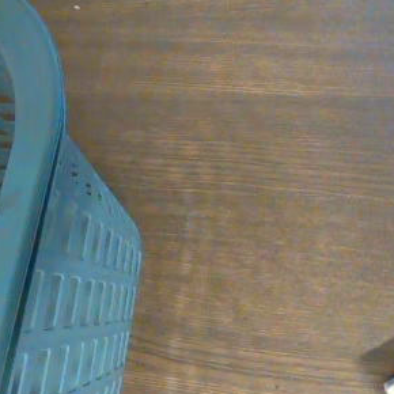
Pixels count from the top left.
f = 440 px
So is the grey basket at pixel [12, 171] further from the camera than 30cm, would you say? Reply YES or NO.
NO

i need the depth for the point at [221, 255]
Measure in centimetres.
Roughly 41.5cm from the viewpoint.

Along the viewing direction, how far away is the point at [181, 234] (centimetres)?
42.8cm from the camera.

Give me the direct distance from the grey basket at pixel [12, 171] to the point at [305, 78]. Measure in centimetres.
It comes to 35.9cm.

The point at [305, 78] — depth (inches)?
Its depth is about 17.6in.

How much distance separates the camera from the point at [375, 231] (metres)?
That's 0.396m.

